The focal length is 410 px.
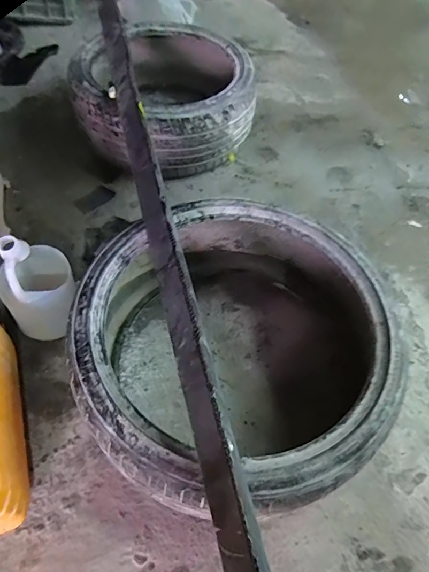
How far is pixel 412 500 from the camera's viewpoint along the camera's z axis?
81.7 centimetres

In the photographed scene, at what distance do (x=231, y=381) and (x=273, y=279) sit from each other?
31.0 cm

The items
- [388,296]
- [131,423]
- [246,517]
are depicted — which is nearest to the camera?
[246,517]

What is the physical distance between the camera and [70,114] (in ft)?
4.393

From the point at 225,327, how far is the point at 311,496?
0.478m

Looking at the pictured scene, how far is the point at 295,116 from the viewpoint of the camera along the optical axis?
4.986ft

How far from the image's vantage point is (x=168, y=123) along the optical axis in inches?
44.41

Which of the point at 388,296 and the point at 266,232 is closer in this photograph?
the point at 388,296

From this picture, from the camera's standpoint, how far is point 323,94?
157.6 cm

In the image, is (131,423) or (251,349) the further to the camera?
(251,349)

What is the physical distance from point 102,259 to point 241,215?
0.318 metres

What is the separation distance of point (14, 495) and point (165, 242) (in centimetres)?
49.5

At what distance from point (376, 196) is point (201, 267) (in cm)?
64.2

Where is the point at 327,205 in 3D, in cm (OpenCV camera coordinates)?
(35.4, -25.4, 127.5)

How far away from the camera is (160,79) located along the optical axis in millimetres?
1535

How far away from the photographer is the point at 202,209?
905 millimetres

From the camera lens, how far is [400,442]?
876 mm

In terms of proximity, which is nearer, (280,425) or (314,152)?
(280,425)

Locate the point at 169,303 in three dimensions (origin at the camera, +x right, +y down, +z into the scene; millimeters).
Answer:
(-79, 32, 719)

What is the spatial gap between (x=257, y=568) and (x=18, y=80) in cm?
173.3

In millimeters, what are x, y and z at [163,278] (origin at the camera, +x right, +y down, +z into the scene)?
(-93, -14, 739)

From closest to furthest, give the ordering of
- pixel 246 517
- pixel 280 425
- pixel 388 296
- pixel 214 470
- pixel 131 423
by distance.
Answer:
1. pixel 246 517
2. pixel 214 470
3. pixel 131 423
4. pixel 388 296
5. pixel 280 425

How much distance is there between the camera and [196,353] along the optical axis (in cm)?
63.4
